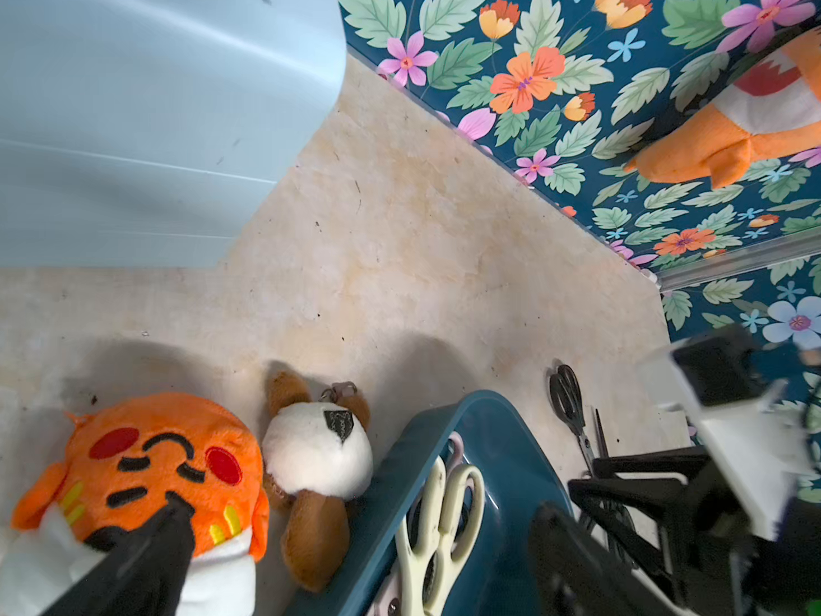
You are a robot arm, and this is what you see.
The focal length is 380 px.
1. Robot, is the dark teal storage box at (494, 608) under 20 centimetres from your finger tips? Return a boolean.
False
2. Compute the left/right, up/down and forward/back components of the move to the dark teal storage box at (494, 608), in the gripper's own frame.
9.7 centimetres to the right, 23.1 centimetres down, 9.5 centimetres forward
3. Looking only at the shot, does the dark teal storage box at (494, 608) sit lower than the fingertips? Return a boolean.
True
